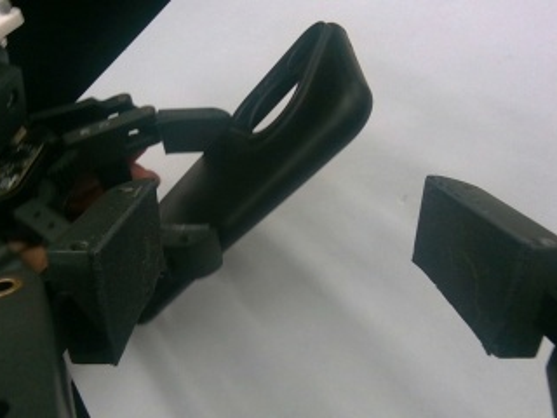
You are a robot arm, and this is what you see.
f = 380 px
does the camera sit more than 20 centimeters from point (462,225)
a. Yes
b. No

b

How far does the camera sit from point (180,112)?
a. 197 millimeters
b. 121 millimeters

a

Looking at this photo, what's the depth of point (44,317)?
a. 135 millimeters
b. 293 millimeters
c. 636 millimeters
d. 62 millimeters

d

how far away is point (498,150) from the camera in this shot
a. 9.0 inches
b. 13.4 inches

a

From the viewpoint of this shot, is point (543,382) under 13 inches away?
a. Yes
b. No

a

